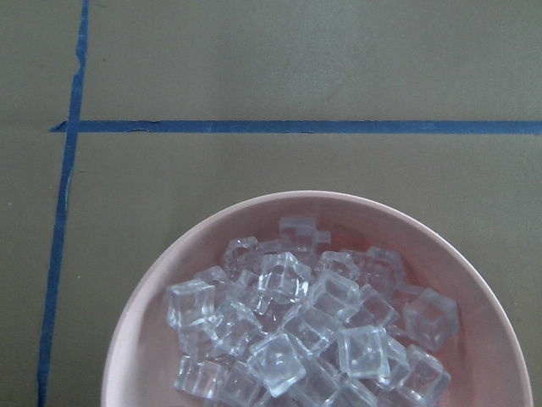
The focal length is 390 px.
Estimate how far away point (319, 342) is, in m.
0.211
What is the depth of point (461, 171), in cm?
29.4
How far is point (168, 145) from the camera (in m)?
0.314
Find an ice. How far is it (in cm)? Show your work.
Pixel: (432, 318)
Edge pixels: (412, 337), (451, 299)
Size in the image = √((451 − 412)² + (337 − 299)²) = 54 px
Real size ≈ 3.1 cm
Distance from the camera = focal length × real size ÷ size in the image = 390 × 3.1 ÷ 54 = 22.4 cm
